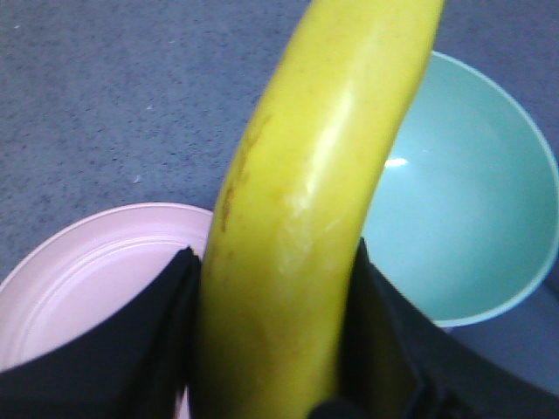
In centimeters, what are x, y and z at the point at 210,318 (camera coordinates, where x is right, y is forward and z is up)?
(-1.6, 10.0, -3.0)

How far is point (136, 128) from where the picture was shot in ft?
1.177

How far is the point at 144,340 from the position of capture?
0.075 metres

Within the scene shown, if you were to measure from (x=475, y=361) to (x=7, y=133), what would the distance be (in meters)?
0.371

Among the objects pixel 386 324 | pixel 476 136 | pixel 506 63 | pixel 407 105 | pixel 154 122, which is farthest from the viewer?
pixel 506 63

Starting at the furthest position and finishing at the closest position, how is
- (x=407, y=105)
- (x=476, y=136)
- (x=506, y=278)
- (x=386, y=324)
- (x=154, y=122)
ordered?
(x=154, y=122)
(x=476, y=136)
(x=506, y=278)
(x=407, y=105)
(x=386, y=324)

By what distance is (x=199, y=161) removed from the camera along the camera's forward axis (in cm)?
35.4

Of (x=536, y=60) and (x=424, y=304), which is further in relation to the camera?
(x=536, y=60)

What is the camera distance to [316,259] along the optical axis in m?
0.096

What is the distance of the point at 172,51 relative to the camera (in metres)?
0.402

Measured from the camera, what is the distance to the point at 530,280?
0.805 ft

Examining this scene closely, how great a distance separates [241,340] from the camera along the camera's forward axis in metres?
0.096

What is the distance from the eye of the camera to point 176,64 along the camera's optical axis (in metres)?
0.396

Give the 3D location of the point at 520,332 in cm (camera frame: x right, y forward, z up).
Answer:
(18.1, 32.7, -10.7)

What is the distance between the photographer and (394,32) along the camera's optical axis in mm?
104

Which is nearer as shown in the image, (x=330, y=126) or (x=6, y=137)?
(x=330, y=126)

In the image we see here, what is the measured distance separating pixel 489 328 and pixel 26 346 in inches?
12.57

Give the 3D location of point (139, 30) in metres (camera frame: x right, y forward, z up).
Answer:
(-0.133, 0.407, 0.151)

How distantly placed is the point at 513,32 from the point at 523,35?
0.50 inches

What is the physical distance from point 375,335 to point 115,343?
51 mm

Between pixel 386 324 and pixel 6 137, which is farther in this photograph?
pixel 6 137

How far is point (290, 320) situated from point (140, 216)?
0.231 metres

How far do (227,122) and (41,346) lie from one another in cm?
21.5
